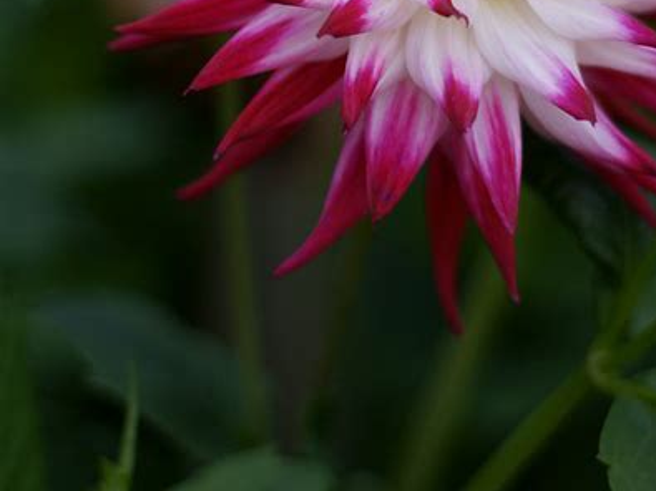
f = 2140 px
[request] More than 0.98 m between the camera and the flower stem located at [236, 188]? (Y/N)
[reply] N
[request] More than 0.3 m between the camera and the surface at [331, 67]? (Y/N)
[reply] Y
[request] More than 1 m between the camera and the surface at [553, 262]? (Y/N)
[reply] N
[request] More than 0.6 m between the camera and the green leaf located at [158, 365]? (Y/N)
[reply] N
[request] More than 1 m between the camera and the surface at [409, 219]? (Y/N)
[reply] N
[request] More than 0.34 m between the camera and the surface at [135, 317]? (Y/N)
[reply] Y
